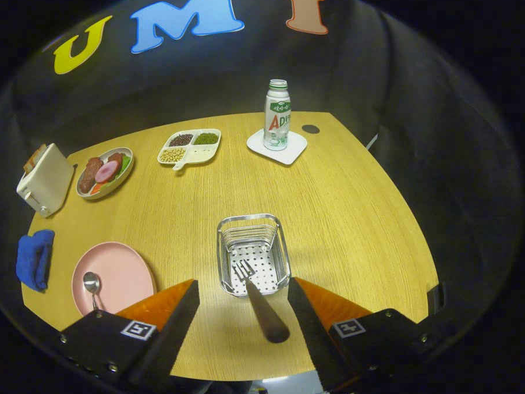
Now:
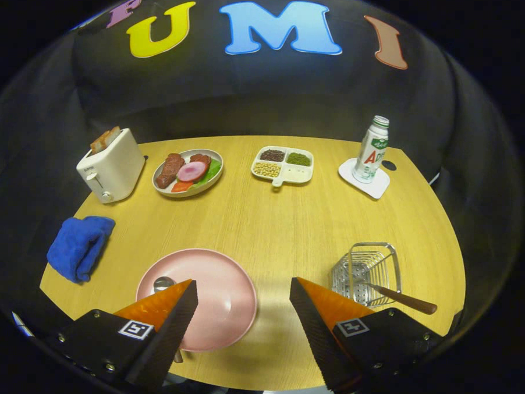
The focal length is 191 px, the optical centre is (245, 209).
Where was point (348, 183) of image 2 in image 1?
[257, 153]
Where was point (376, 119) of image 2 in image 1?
[271, 82]
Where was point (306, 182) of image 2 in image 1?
[209, 160]
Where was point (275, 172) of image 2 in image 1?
[179, 156]
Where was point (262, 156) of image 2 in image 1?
[171, 143]
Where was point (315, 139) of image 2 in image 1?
[225, 116]
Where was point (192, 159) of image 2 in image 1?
[109, 160]
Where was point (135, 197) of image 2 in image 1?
[66, 205]
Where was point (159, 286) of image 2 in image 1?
[87, 280]
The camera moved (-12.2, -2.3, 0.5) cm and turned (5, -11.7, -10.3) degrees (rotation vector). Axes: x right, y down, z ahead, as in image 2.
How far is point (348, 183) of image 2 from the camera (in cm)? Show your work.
Same point in image 1: (257, 153)
Lens distortion: too large to triangulate
Estimated depth ≈ 43.8 cm
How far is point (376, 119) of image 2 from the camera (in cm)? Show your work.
Same point in image 1: (271, 82)
Lens distortion: too large to triangulate
Estimated depth ≈ 30.8 cm
